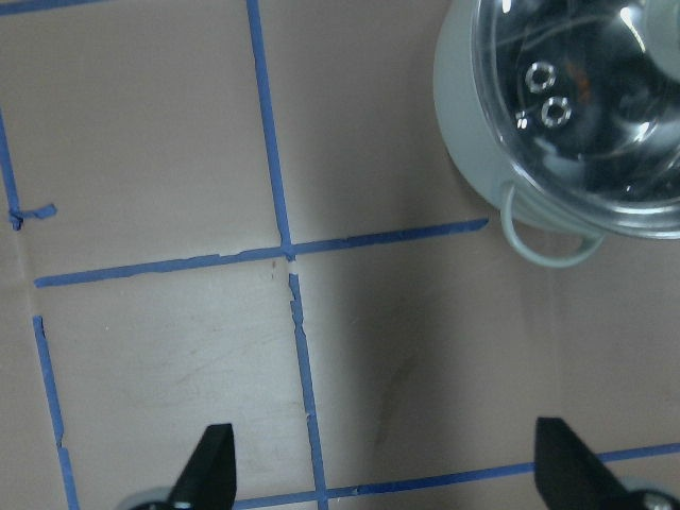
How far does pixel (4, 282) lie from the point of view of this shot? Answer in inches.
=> 18
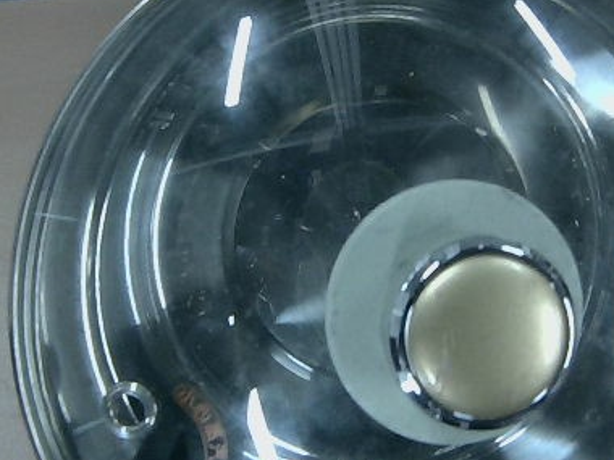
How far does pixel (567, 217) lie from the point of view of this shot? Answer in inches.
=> 12
